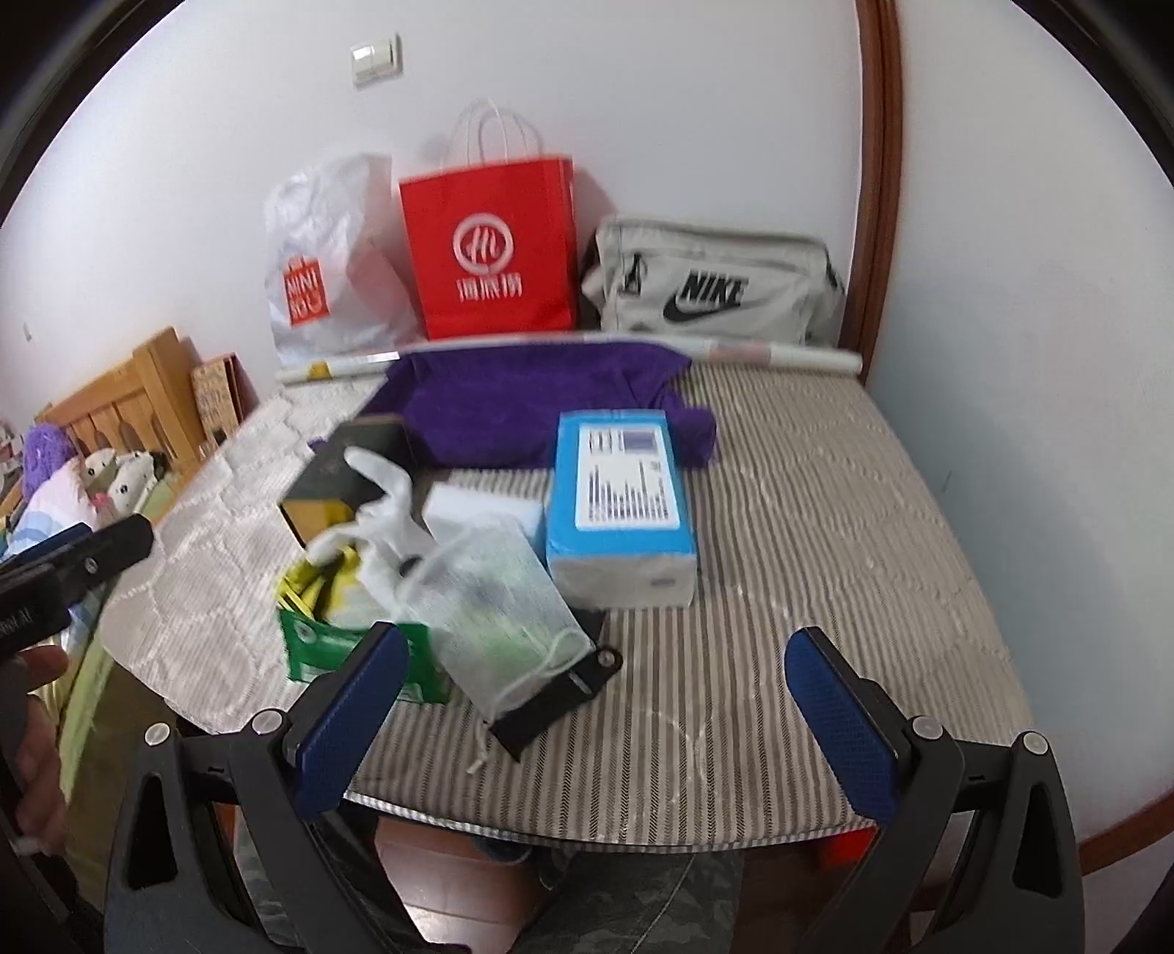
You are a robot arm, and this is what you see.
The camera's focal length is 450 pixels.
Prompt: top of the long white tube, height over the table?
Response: 0.029 m

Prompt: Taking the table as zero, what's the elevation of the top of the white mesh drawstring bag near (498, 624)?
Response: 0.056 m

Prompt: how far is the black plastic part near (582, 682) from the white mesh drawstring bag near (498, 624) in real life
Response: 0.062 m

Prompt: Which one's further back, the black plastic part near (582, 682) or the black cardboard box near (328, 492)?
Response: The black cardboard box

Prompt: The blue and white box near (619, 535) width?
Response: 0.088 m

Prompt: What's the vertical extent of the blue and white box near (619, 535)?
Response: 0.062 m

